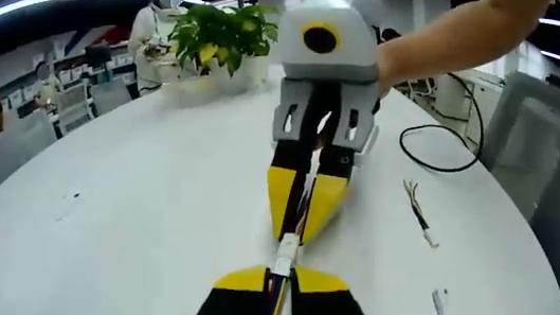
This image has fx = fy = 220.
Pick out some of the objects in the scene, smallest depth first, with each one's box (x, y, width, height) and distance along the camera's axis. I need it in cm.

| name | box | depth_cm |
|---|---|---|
| wire cable with connector | [403, 179, 36, 69] | 21.5 |
| green potted plant | [169, 4, 108, 87] | 53.2 |
| gray office chair | [91, 78, 40, 38] | 184.9 |

